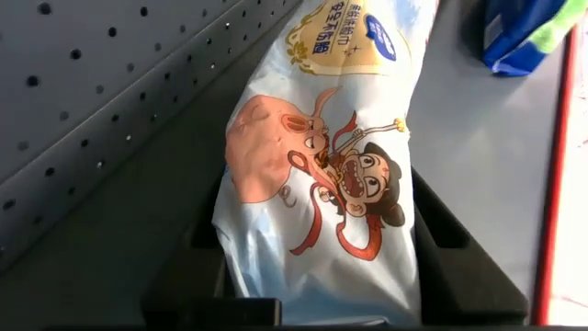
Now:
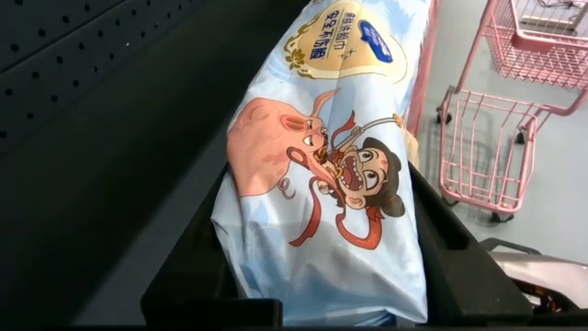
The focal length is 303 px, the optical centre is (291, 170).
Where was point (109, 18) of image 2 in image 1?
[220, 22]
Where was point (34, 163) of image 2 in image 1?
[128, 197]
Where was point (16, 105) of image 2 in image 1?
[118, 129]
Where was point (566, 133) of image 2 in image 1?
out of view
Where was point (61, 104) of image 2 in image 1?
[157, 123]
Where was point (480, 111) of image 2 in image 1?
hidden
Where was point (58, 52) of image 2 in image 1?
[166, 66]
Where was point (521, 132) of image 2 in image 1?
hidden
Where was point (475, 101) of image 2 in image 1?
hidden
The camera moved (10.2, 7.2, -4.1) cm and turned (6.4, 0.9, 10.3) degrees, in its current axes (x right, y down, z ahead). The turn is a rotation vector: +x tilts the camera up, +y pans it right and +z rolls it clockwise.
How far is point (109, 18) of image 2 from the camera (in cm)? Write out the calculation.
Same point in image 1: (220, 22)
Lens distortion: small
Without the rotation = (220, 22) rotated by (-6.4, -0.9, -10.3) degrees = (197, 76)
Parallax in x = 197 − 109 = 88 px
Pixels from centre = 197 − 291 = -94 px
Depth = (focal length × move right − pixels from centre × move ahead) / parallax = (303 × 10.2 − (-94) × (-4.1)) / 88 = (3090.6 − 385.4) / 88 = 2705.2 / 88 = 30.7 cm
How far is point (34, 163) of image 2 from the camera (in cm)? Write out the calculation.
Same point in image 1: (128, 197)
Lens distortion: small
Without the rotation = (128, 197) rotated by (-6.4, -0.9, -10.3) degrees = (129, 262)
Parallax in y = 262 − 163 = 99 px
Pixels from centre = 262 − 170 = 92 px
Depth = (focal length × move down − pixels from centre × move ahead) / parallax = (303 × 7.2 − 92 × (-4.1)) / 99 = (2181.6 − (-377.2)) / 99 = 2558.8 / 99 = 25.8 cm
